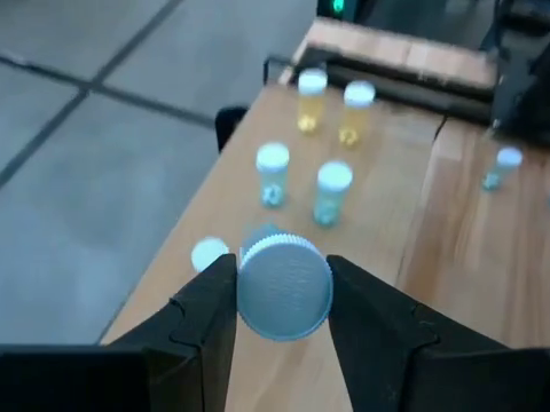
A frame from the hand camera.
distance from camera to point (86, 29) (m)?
2.128 m
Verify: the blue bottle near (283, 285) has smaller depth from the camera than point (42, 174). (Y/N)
Y
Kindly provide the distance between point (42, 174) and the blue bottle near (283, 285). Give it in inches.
70.4 in
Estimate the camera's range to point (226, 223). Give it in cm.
33.6 cm
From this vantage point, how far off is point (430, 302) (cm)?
44.8 cm
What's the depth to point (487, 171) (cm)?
55.1 cm
